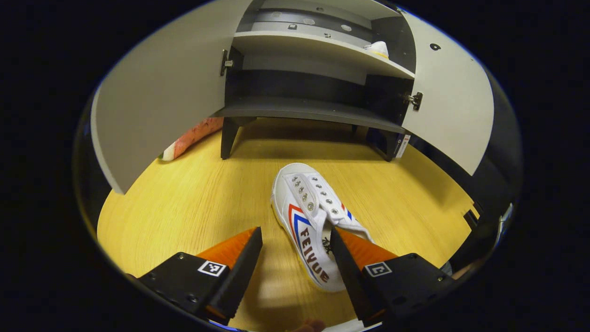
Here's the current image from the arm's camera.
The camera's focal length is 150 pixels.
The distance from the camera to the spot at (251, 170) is 11 inches.
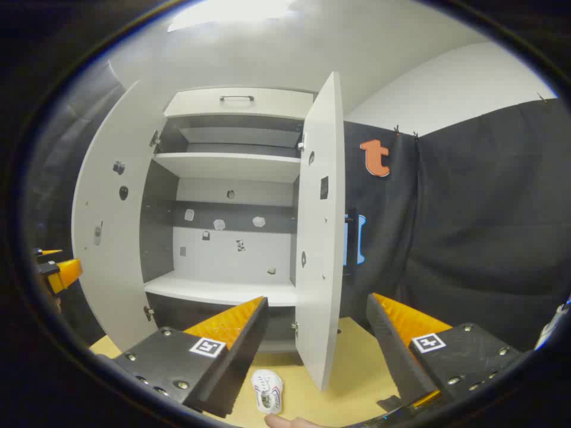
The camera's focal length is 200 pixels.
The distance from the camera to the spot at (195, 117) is 19 inches.
